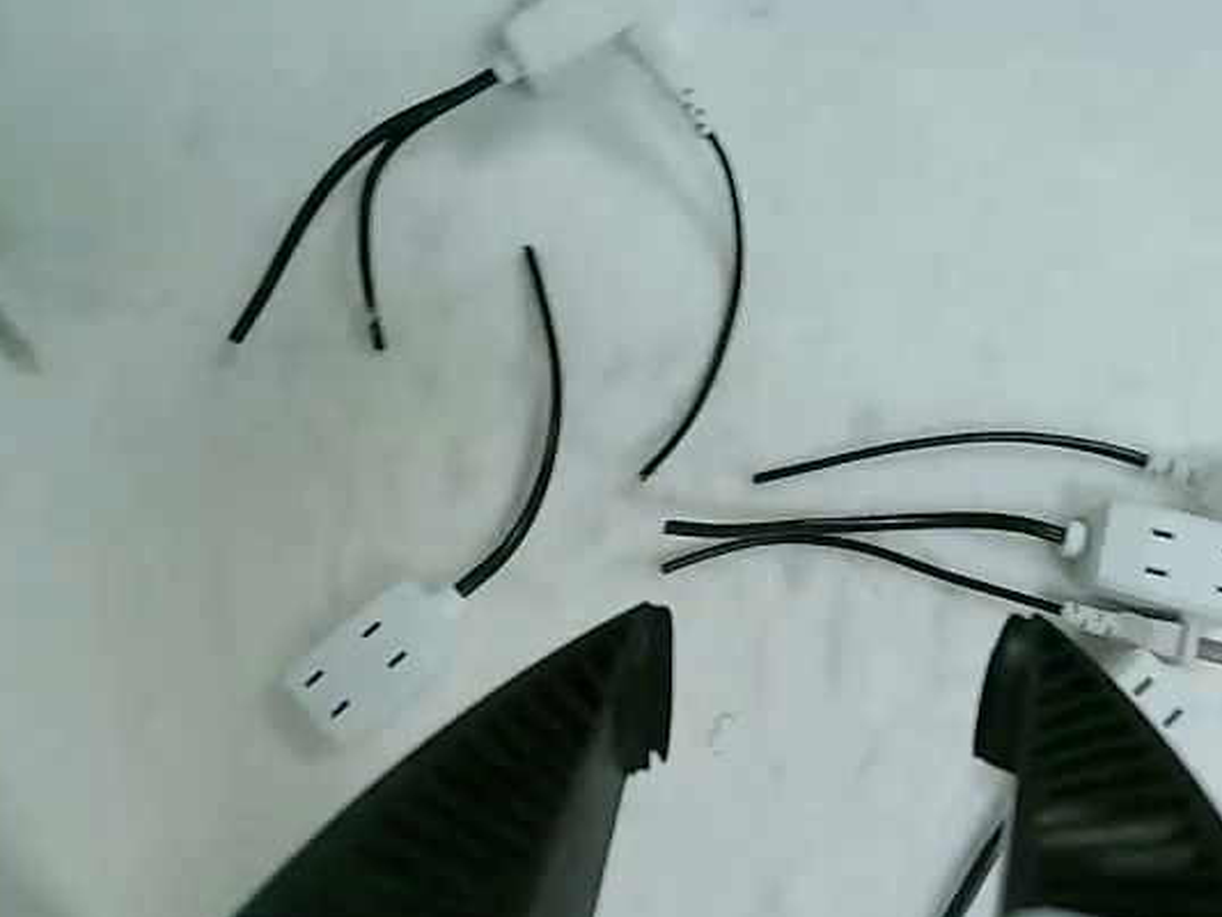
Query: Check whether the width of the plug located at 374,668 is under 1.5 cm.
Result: No.
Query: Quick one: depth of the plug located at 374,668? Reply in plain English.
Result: Depth: 31.9 cm.
